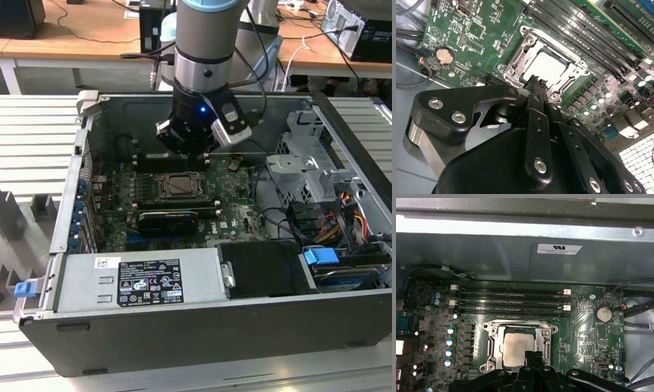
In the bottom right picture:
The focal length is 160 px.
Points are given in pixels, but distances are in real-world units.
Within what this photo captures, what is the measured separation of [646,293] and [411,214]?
28.8 centimetres

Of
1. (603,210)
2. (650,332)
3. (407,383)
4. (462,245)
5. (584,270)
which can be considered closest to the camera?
(603,210)

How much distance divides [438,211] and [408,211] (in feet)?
0.049

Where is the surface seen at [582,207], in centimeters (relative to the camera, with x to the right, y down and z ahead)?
(2.8, -4.2, 7.5)

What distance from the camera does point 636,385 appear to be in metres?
0.179

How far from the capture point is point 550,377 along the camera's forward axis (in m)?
0.102

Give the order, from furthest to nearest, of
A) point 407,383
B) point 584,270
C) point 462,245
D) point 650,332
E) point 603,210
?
point 650,332, point 407,383, point 584,270, point 462,245, point 603,210

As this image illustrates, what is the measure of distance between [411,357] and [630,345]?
304mm

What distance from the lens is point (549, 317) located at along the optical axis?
0.218 m

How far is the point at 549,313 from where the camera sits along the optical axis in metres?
0.218

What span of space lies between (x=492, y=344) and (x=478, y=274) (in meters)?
0.093

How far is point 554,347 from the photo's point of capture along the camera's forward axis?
215 mm

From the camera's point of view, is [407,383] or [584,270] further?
[407,383]

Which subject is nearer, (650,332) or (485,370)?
(485,370)

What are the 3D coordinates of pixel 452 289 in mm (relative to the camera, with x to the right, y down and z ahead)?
(-93, -9, 207)

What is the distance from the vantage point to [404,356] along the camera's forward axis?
197 millimetres

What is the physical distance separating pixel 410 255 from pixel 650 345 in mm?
318

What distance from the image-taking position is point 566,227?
0.076m

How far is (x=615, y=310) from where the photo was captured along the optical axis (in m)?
0.220

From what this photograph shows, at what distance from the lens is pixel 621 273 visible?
16.7 centimetres

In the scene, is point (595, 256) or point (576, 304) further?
point (576, 304)

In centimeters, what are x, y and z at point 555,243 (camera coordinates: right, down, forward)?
(2.1, -3.6, 10.7)
